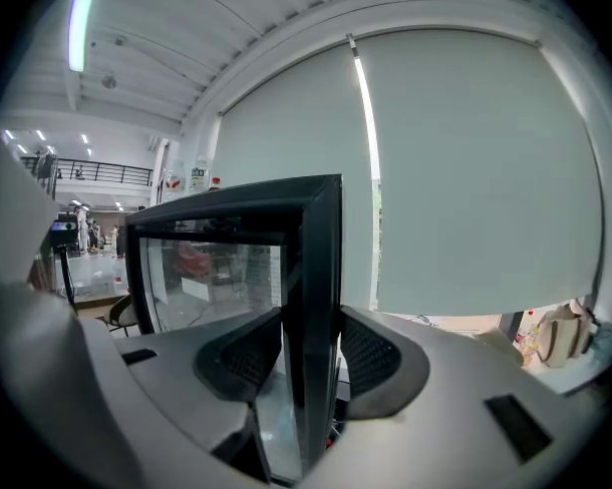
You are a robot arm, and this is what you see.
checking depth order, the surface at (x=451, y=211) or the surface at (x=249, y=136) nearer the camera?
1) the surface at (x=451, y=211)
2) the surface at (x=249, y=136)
1

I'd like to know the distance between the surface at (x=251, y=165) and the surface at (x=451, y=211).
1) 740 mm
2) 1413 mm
2

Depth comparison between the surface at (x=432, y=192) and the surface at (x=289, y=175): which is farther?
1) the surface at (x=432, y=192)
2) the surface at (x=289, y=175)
2

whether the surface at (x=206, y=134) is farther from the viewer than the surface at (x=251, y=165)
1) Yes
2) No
1

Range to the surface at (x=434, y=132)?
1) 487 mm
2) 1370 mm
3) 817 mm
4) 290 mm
1

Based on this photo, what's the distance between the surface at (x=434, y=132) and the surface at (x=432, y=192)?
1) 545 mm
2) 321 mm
2

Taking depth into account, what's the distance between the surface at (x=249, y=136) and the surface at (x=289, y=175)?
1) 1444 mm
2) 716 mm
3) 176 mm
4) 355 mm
2

